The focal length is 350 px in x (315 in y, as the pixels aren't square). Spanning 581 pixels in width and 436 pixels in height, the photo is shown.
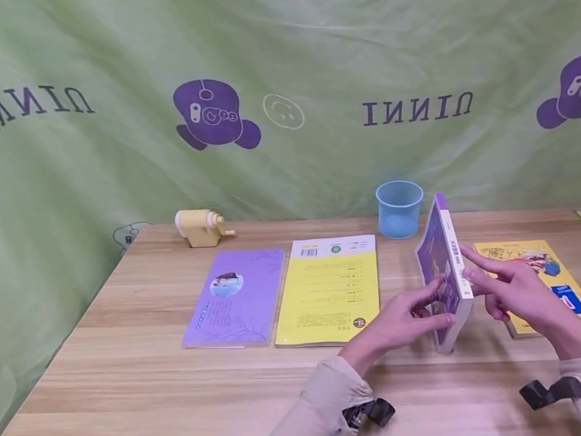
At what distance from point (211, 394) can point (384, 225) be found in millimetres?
435

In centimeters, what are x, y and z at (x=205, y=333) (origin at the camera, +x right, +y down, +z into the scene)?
(-12.9, 20.0, 57.4)

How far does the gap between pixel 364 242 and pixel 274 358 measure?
0.895 ft

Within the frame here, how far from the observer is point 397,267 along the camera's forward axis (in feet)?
2.03

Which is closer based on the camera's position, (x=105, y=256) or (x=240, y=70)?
(x=240, y=70)

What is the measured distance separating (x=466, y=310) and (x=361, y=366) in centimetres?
14.7

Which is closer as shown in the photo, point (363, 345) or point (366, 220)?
point (363, 345)

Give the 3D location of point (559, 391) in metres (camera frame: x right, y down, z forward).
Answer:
(0.285, 0.206, 0.328)

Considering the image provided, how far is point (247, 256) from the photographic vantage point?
69.8 centimetres

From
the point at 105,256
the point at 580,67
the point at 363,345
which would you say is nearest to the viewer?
the point at 363,345

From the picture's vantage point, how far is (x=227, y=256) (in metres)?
0.70

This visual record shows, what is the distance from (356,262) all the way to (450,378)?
25.3 centimetres

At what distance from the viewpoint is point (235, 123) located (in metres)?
0.62

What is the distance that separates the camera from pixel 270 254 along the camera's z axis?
69.0cm

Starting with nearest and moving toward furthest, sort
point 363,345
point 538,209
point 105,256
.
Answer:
point 363,345, point 538,209, point 105,256

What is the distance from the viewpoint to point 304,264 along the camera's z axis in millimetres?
651

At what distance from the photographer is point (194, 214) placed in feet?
2.32

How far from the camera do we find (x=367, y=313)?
0.54 meters

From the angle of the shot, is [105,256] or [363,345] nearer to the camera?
[363,345]

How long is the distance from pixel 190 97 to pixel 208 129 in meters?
0.06

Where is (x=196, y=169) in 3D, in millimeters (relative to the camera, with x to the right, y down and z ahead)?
(-175, -102, 714)

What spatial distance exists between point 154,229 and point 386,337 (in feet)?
1.95

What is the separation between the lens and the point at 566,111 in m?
0.53
